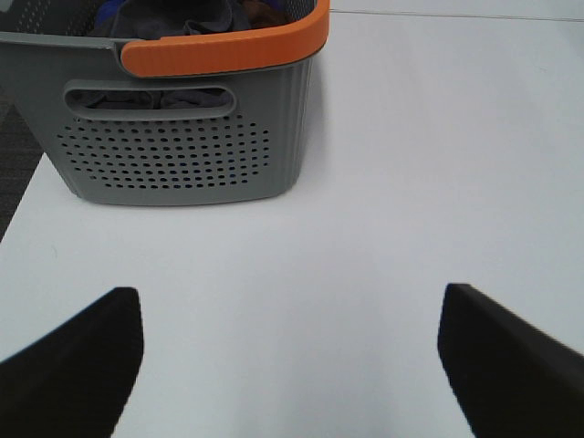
Which has more distance from the camera: the spot at (58, 37) or the basket at (183, 155)? Tell me briefly. Probably the basket at (183, 155).
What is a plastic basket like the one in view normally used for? Holding or carrying laundry
Roughly how far is the spot at (15, 215) from the spot at (262, 359) in the actual scene, in cm? A rough figure will do. Tell me briefly. About 27 cm, straight-line.
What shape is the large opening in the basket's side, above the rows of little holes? A long slot with rounded ends
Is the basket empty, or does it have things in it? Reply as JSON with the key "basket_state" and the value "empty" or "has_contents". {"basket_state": "has_contents"}
Please determine how far apart the spot at (178, 16) and the basket at (183, 155) are. Measure in cm. A rough figure will do. Tell me briefly. About 22 cm, straight-line.
28 cm: is the spot at (178, 16) farther than that from the camera? yes
